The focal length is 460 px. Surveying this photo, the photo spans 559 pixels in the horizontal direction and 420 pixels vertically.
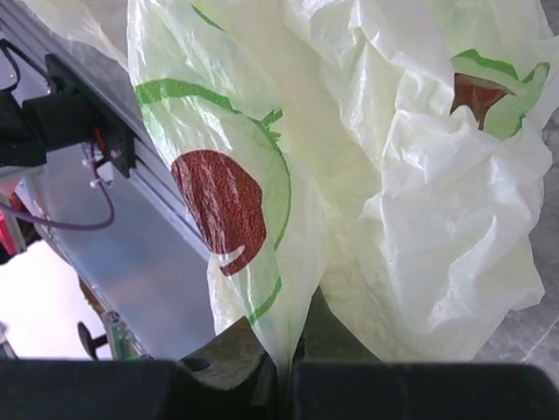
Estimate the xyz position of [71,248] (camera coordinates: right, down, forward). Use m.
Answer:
(-0.436, 0.081, 0.989)

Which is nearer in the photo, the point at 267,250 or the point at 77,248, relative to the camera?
the point at 267,250

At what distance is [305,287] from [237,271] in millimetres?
17

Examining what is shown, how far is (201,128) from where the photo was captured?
0.326ft

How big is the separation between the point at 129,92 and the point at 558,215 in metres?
0.420

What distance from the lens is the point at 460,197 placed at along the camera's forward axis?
122 mm

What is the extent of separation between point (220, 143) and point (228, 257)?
0.024 m

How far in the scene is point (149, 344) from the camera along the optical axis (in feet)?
2.693

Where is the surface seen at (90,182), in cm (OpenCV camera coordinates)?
(-28.0, -4.1, 69.9)

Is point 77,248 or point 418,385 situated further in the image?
point 77,248

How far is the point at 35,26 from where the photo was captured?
61.9 cm

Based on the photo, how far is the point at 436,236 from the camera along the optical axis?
123 millimetres

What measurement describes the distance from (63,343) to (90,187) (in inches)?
66.93

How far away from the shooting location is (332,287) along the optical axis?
0.129 metres

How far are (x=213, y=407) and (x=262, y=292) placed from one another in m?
0.046

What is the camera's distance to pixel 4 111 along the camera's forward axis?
0.496m

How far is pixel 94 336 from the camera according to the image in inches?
70.48

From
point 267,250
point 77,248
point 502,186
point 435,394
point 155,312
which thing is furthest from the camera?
point 77,248

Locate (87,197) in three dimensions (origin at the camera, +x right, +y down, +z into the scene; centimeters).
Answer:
(-30.0, -2.0, 73.8)

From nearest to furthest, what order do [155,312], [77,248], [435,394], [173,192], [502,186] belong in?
[435,394] → [502,186] → [173,192] → [155,312] → [77,248]

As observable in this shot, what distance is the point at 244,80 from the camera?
10.5cm

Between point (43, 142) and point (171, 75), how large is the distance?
0.487 meters

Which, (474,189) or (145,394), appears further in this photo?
(474,189)
